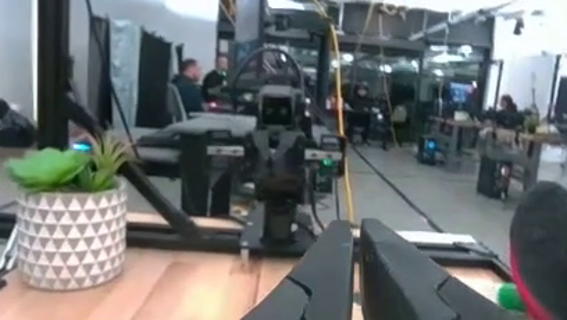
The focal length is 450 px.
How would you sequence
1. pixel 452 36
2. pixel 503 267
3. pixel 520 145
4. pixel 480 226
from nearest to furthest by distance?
pixel 503 267
pixel 480 226
pixel 520 145
pixel 452 36

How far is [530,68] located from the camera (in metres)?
5.399

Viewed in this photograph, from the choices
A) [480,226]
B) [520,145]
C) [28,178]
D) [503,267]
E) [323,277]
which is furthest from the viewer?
[520,145]

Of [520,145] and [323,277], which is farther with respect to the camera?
[520,145]

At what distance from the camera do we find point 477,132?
582.7cm

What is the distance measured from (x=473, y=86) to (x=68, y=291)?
6.083m

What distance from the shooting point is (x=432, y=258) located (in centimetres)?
75.0

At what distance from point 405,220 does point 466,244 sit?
124.36 inches

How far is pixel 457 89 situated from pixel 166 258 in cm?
588.9

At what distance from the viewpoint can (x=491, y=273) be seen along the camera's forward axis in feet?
2.372

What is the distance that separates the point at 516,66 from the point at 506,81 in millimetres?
219

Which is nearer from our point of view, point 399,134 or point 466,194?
point 466,194

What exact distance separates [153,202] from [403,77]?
574.9cm

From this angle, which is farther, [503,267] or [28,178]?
[503,267]

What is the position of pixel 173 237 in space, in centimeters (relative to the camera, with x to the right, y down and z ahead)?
(-18.0, 12.7, 75.1)

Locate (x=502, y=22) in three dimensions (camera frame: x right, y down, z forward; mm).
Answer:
(2821, -1762, 5584)

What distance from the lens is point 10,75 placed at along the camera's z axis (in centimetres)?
535.6

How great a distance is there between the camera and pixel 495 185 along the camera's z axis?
4.995 metres

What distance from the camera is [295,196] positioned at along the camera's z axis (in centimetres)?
73.0

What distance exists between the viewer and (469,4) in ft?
17.996

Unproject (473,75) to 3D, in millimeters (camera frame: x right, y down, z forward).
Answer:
(2538, -1122, 5832)

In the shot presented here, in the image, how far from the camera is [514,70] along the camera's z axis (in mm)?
5513

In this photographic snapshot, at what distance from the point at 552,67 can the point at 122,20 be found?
5.179m
